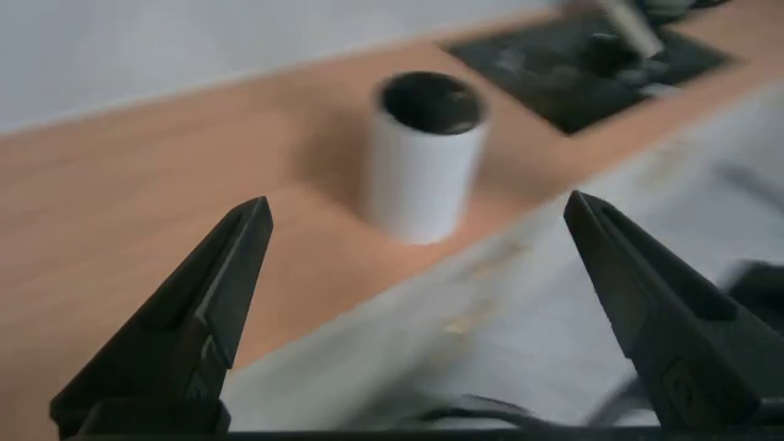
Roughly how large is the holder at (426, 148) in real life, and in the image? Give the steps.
Real size ~ 23.3 cm
Opposite edges: (413, 243), (437, 72)
Apparent size = sqrt((437 - 413)**2 + (243 - 72)**2) = 173 px
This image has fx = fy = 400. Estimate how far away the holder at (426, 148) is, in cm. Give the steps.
Depth = focal length * real size / apparent size = 400 * 23.3 / 173 = 53.9 cm
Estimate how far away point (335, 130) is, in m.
0.74
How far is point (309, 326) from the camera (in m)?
0.49
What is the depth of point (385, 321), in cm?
65.5
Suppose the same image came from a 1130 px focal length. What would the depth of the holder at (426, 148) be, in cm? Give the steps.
Depth = focal length * real size / apparent size = 1130 * 23.3 / 173 = 152.2 cm
